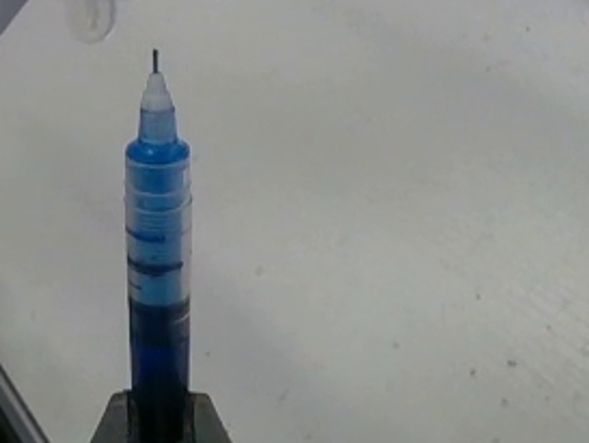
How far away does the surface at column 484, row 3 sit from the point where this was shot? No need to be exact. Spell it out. Forty-four centimetres.
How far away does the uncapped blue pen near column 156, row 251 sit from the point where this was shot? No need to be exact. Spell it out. Twelve centimetres.
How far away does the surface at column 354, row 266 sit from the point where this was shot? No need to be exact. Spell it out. Forty centimetres.
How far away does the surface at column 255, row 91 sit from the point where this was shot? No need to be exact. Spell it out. Forty-nine centimetres.
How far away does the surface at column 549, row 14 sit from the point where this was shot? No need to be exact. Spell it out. Forty-two centimetres.
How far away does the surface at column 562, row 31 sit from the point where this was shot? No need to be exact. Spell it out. Forty-one centimetres.
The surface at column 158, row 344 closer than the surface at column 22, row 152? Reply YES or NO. YES.
